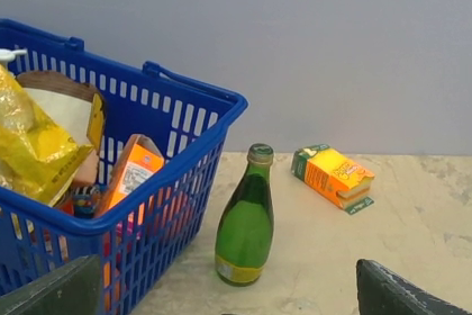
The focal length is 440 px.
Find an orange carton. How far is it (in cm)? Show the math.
Pixel: (325, 169)
Edges: (295, 152), (373, 200)
Span in the image = √((373 − 295)² + (200 − 152)²) = 92 px
True span ≈ 15.8 cm
Depth = focal length × true span ÷ span in the image = 440 × 15.8 ÷ 92 = 75.6 cm
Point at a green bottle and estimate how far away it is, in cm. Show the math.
Pixel: (245, 233)
Edges: (225, 209), (273, 219)
Span in the image = √((273 − 225)² + (219 − 209)²) = 49 px
True span ≈ 5.7 cm
Depth = focal length × true span ÷ span in the image = 440 × 5.7 ÷ 49 = 51.2 cm
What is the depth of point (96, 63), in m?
0.565
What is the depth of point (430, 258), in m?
0.657
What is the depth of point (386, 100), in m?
0.827
